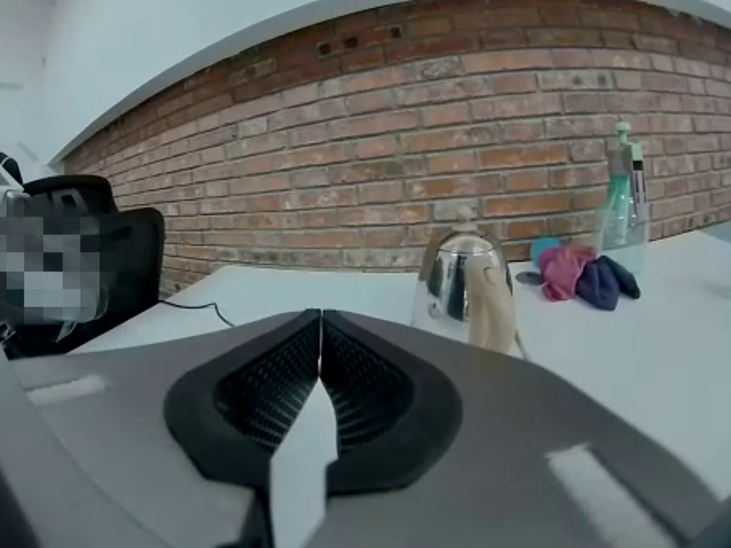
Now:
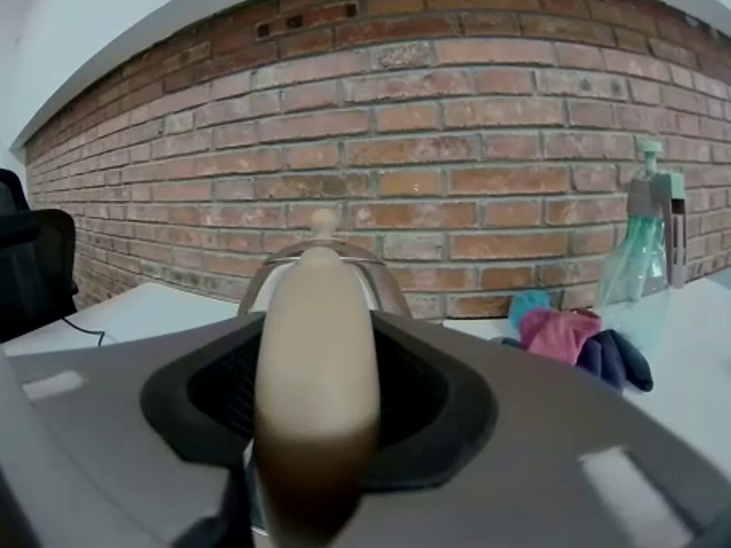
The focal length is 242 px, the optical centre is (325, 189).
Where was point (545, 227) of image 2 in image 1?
[551, 189]
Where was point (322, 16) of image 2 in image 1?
[373, 38]
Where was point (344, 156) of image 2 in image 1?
[401, 146]
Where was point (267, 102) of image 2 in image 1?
[334, 107]
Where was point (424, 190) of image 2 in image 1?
[461, 167]
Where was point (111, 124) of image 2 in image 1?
[176, 132]
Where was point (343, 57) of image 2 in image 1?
[393, 70]
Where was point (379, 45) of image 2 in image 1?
[421, 61]
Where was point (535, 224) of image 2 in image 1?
[544, 187]
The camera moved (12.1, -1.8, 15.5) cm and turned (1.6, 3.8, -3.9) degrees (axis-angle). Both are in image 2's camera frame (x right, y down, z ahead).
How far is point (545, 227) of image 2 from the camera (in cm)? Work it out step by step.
In image 1: (551, 189)
Lens distortion: too large to triangulate
Estimated depth: about 35.8 cm
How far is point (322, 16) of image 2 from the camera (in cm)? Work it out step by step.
In image 1: (373, 38)
Lens distortion: too large to triangulate
Estimated depth: about 44.8 cm
